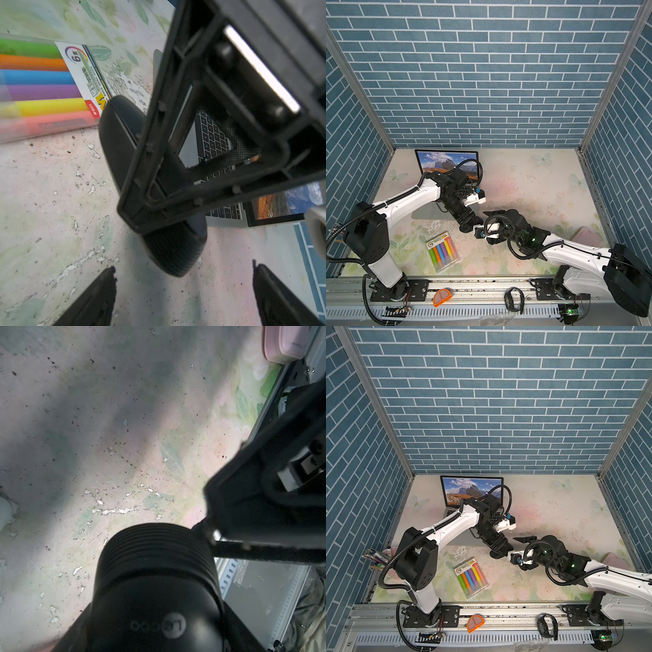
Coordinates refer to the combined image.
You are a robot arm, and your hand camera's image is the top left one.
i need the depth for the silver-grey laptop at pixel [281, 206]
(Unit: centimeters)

30.6

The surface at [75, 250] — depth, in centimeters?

18.6

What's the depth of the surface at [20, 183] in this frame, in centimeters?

18.1

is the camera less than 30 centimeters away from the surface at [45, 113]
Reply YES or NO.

YES

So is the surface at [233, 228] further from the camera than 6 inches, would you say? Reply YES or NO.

YES

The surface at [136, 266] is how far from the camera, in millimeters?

213

